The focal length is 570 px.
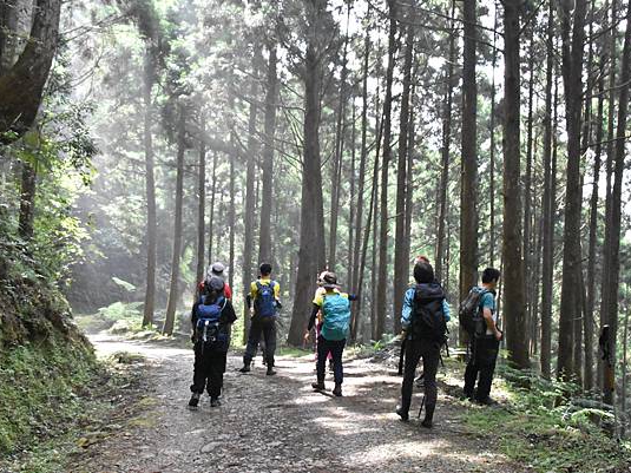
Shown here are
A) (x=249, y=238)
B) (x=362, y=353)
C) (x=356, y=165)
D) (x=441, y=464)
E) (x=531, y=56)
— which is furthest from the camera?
(x=356, y=165)

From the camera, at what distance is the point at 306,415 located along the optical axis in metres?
6.99

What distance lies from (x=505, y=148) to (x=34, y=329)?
8.11m

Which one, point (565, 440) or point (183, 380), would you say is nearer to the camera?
point (565, 440)

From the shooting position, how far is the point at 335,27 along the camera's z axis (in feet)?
57.1

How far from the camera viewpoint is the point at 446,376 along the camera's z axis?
9832 millimetres

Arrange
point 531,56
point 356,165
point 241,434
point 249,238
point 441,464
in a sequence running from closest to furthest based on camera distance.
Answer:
point 441,464, point 241,434, point 531,56, point 249,238, point 356,165

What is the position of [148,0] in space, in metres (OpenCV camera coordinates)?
(-5.39, -7.59, 18.46)

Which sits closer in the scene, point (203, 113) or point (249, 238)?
point (203, 113)

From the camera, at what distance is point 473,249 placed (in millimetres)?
11610

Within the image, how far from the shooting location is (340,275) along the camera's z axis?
42.9 meters

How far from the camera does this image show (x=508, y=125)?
33.0 feet

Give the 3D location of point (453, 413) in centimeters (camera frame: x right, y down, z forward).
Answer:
(178, 228, 743)

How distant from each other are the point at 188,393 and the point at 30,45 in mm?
6041

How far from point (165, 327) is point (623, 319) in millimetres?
35257

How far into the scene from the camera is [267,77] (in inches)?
803

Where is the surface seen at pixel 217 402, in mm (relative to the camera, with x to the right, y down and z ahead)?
(-1299, 2206, 7614)

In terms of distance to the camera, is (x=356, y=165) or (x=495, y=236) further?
(x=356, y=165)

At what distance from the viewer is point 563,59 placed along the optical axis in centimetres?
1315

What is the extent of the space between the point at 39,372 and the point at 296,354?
900 centimetres

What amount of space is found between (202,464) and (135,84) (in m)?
22.7

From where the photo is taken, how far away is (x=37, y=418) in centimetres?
646

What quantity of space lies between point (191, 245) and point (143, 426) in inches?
1478
